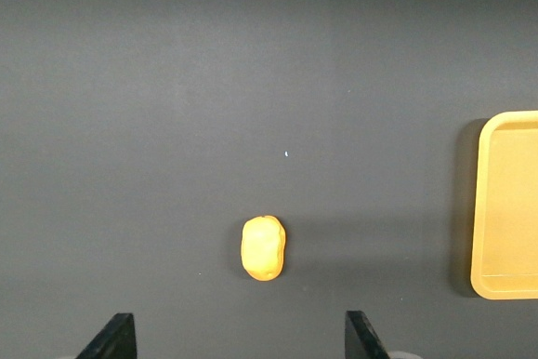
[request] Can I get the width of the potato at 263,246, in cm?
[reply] 5.9 cm
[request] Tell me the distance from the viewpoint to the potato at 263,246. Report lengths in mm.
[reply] 476 mm
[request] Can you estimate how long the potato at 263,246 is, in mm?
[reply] 89 mm
